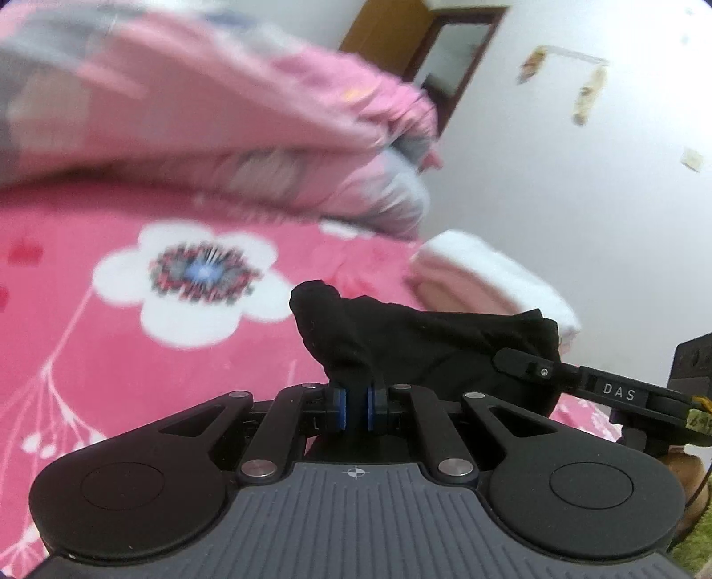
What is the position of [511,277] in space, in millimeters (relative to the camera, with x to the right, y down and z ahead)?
(254, -27, 513)

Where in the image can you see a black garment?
[423,343]

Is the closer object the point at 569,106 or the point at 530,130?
the point at 569,106

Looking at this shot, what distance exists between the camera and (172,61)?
11.04 inches

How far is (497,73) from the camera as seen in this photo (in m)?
1.590

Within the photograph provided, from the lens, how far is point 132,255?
1.092 ft

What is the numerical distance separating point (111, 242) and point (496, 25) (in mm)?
2479

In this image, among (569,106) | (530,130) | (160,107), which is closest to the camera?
(160,107)

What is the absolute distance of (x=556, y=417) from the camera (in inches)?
16.93

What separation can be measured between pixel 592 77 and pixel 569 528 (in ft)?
6.325

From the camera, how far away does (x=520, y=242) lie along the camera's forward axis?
1.480m

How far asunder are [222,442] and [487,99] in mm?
2160

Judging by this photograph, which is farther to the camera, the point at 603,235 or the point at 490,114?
the point at 490,114

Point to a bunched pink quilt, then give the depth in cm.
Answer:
(222,133), 41.8 cm

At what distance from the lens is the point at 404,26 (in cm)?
192.3

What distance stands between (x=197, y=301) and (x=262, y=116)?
27.8cm

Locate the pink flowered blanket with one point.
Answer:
(111,356)

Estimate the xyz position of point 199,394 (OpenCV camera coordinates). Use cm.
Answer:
(-12.8, 8.1, 23.7)

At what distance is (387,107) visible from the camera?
722 millimetres

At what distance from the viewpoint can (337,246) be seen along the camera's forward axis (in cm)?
62.3
